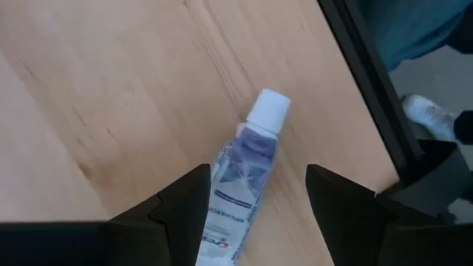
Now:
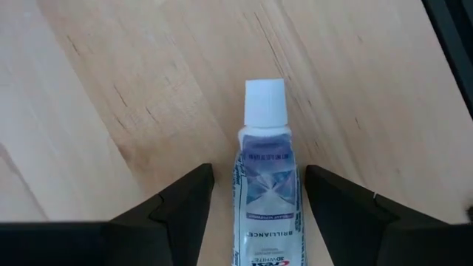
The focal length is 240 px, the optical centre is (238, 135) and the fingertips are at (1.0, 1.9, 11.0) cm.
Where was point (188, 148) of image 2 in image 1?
[147, 162]
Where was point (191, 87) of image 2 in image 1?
[149, 108]
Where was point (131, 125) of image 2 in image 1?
[91, 144]
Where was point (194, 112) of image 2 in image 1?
[153, 131]
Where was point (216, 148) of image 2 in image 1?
[174, 164]
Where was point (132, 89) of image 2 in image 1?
[92, 112]
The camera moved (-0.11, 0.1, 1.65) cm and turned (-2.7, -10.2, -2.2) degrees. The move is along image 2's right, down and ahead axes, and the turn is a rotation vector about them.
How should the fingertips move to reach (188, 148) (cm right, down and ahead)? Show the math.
Match in image 1: (147, 162)
Lens distortion: small
Corrected for the turn = (147, 162) rotated by (2.7, 10.2, 2.2) degrees = (193, 147)
Shift in x = 193 - 188 = 5 px, too small to triangulate
Depth by eye ≈ 10.1 cm
Right of the camera = (x - centre x) × depth / focal length = (188 - 238) × 10.1 / 240 = -2.1 cm
Down from the camera = (y - centre y) × depth / focal length = (148 - 135) × 10.1 / 240 = 0.5 cm
From the fingertips = (right, down, depth) - fingertips = (-2.1, 0.5, 10.1) - (1.0, 1.9, 11.0) = (-3.1, -1.4, -0.9) cm
If I closed now, would that point be between the fingertips? maybe
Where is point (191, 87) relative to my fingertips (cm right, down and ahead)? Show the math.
Match in image 1: (149, 108)
Lens distortion: small, but the parallax is too slight for a reliable depth
Depth by eye ≈ 9.8 cm
Right of the camera = (x - centre x) × depth / focal length = (191 - 238) × 9.8 / 240 = -1.9 cm
Down from the camera = (y - centre y) × depth / focal length = (87 - 135) × 9.8 / 240 = -2.0 cm
From the fingertips = (right, down, depth) - fingertips = (-1.9, -2.0, 9.8) - (1.0, 1.9, 11.0) = (-2.9, -3.9, -1.2) cm
If I closed now, would that point be between the fingertips? no
